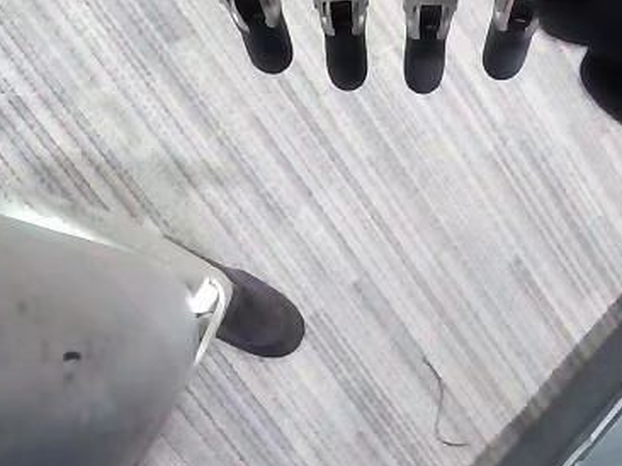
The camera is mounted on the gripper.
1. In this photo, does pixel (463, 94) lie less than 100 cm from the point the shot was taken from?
Yes.
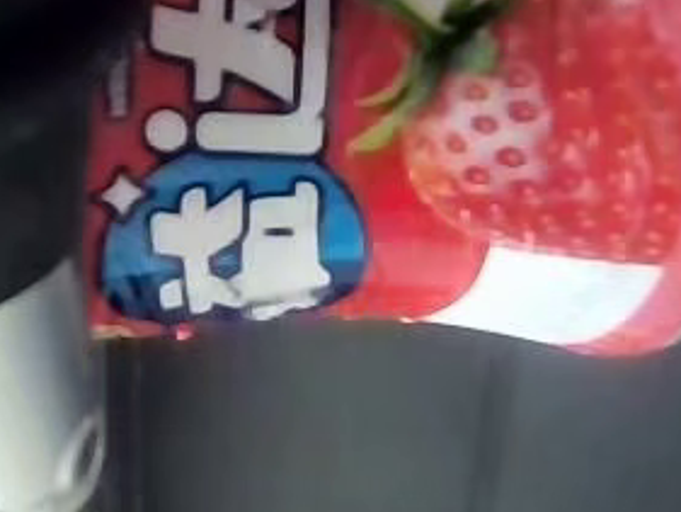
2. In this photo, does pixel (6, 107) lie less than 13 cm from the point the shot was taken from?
Yes.
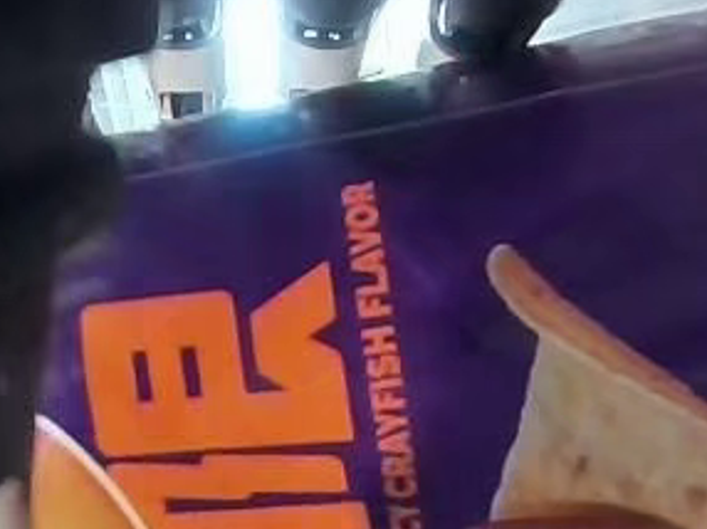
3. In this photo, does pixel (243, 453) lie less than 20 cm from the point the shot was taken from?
Yes.
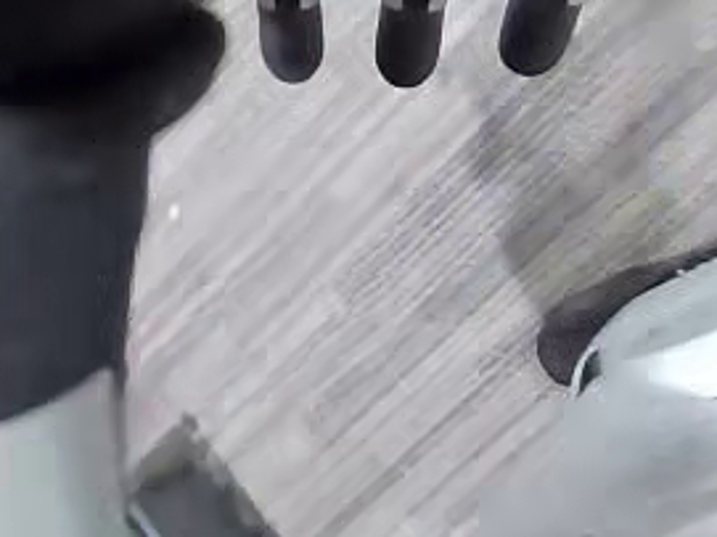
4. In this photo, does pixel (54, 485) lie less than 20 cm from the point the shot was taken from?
Yes.
